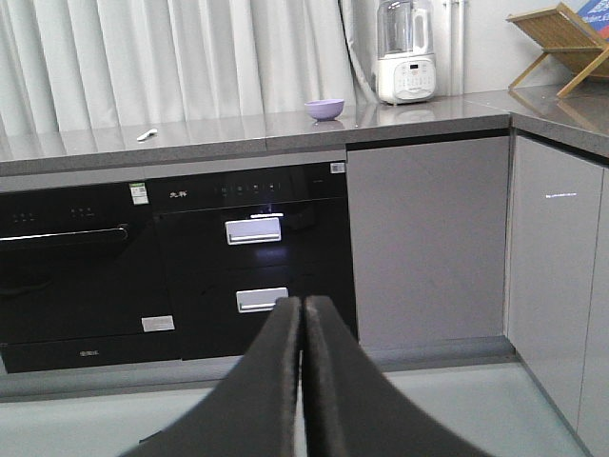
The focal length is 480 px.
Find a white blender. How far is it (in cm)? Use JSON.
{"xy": [406, 59], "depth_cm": 163.9}
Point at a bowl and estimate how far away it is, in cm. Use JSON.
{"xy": [322, 109], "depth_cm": 154.0}
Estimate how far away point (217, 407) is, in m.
0.072
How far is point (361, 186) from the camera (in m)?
1.414
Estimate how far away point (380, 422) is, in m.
0.068
